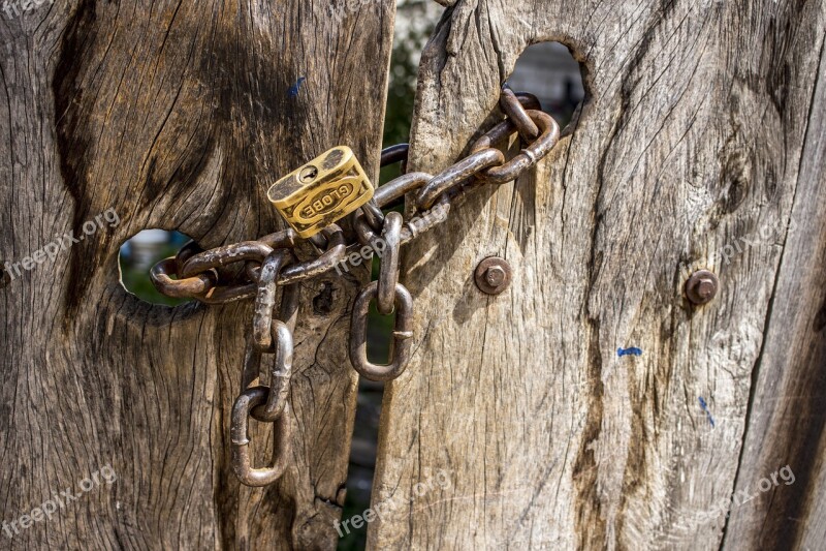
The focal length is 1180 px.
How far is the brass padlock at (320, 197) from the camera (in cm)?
61.4
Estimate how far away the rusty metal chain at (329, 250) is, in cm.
64.1
